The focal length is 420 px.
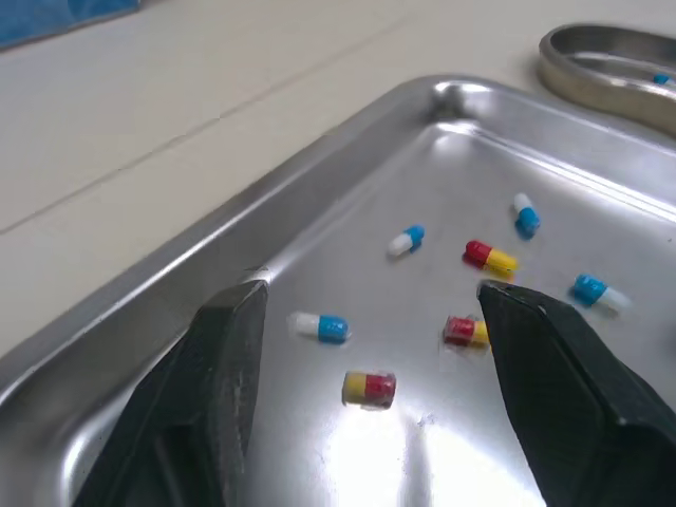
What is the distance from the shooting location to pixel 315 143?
196mm

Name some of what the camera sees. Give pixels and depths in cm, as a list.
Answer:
- glossy-shelled capsules [491,257]: 17.7 cm

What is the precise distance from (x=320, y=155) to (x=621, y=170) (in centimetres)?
15.7

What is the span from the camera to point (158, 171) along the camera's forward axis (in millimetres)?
212

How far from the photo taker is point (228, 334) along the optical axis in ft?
0.237

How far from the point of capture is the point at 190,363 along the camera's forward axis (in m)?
0.067

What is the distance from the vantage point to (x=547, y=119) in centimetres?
23.1

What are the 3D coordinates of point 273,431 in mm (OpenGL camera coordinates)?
(-21, -55, -128)

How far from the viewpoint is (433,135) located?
0.244 metres

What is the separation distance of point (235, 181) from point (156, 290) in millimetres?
83

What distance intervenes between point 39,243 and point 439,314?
169 mm

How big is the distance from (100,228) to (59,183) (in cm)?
4.5

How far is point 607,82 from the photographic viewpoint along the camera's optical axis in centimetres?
25.6

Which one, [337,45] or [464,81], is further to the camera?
[337,45]

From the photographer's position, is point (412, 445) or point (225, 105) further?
point (225, 105)

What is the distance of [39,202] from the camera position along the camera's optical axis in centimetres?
19.3

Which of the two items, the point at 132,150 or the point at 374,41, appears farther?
the point at 374,41

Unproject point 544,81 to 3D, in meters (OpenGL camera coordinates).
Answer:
(0.141, 0.117, -0.285)
